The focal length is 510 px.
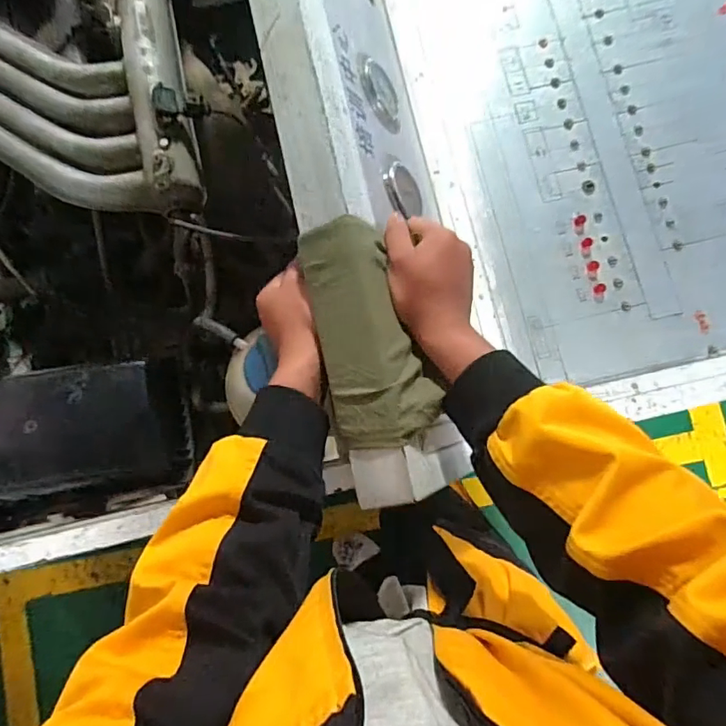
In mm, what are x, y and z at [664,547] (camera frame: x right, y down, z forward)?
(165, 101, 277)

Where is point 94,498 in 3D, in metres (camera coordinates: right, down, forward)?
(-0.338, 0.171, 0.636)

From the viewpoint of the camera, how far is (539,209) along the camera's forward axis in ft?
2.080

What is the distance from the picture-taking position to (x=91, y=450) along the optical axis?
61.4 centimetres

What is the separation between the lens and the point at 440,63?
667 millimetres

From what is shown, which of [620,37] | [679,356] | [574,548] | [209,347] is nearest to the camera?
[574,548]

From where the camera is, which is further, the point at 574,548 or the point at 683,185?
the point at 683,185

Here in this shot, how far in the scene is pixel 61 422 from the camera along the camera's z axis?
0.599 meters

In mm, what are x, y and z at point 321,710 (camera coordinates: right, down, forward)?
(-17, 140, 204)

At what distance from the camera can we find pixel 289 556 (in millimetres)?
360

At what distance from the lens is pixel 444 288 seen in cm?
41.9

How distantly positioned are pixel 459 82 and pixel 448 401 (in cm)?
47.7

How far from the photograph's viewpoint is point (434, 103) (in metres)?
0.650

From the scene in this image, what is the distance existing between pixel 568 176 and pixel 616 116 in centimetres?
10.5

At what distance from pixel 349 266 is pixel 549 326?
0.325 metres

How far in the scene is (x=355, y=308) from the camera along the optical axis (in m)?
0.396

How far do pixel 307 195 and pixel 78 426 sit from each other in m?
0.410

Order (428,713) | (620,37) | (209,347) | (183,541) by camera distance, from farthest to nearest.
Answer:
(209,347) → (620,37) → (183,541) → (428,713)

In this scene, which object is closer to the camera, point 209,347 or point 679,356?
point 679,356

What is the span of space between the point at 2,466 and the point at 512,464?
0.561 m

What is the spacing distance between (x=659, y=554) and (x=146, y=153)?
624mm

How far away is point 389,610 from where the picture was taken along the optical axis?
442mm
